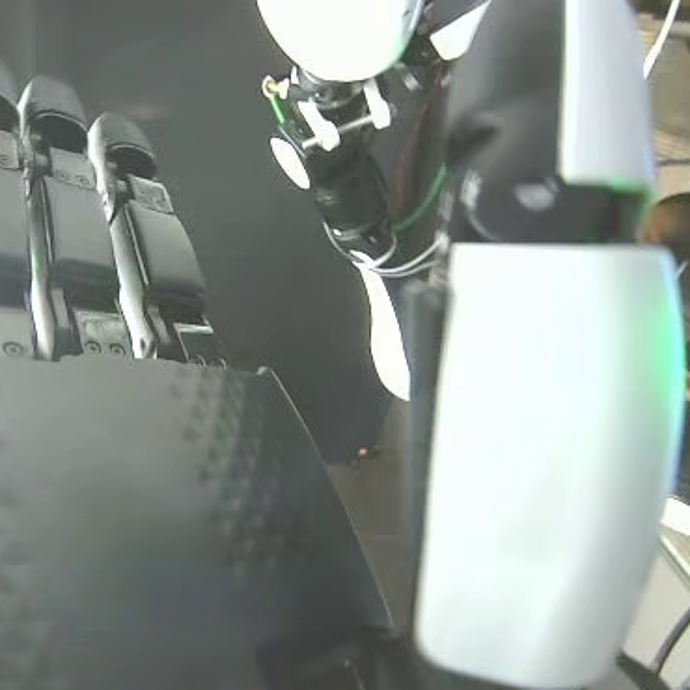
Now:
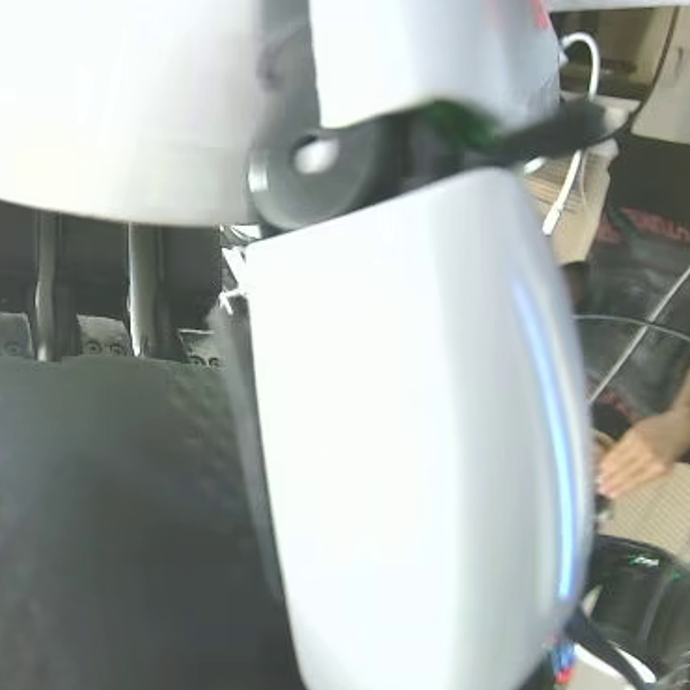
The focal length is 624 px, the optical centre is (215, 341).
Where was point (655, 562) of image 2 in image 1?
out of view
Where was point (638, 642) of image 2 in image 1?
out of view
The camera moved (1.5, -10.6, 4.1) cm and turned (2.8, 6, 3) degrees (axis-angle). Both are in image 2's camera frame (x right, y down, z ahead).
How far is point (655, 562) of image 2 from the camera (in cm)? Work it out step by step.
Match in image 1: out of view, so can't triangulate
Depth by eye ≈ 48.5 cm
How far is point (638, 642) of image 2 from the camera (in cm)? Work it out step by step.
Match in image 1: out of view, so can't triangulate
Depth by eye ≈ 45.6 cm
